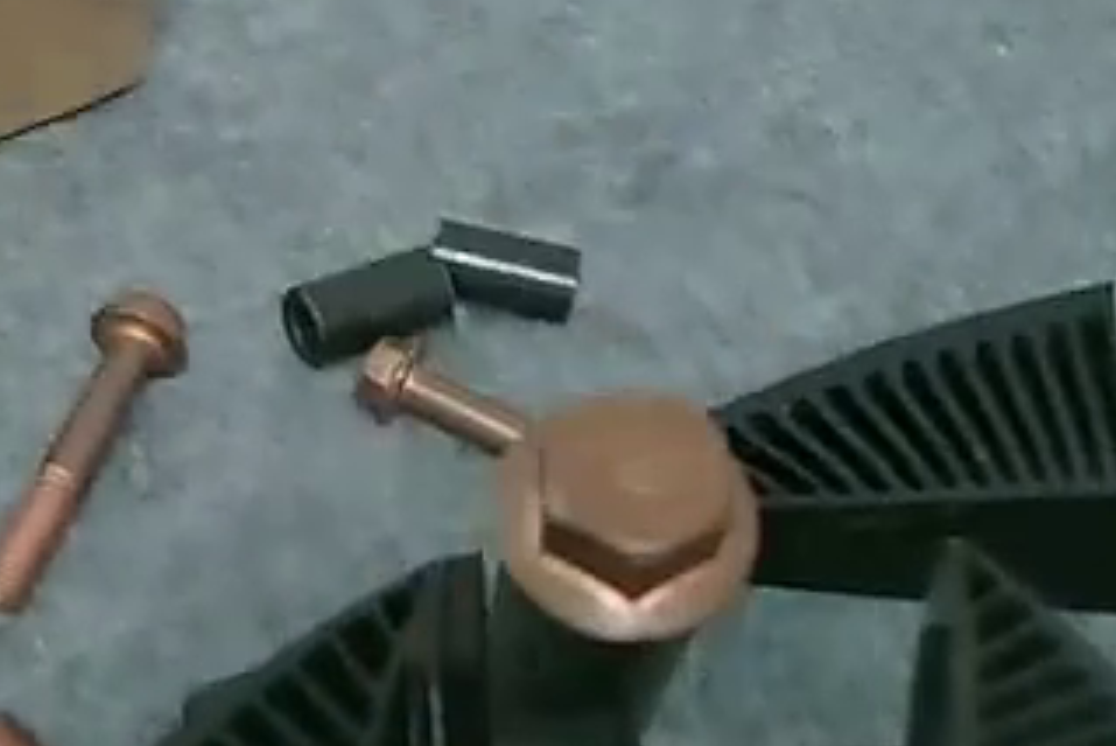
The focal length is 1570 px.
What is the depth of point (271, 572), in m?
0.311
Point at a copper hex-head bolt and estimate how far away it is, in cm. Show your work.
Location: (631, 509)
Edges: (505, 516), (757, 516)
Apparent span = 757 − 505 = 252 px
Actual span ≈ 2.0 cm
Depth = focal length × actual span ÷ apparent span = 1570 × 2.0 ÷ 252 = 12.5 cm
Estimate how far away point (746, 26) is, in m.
0.477
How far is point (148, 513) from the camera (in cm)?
31.3
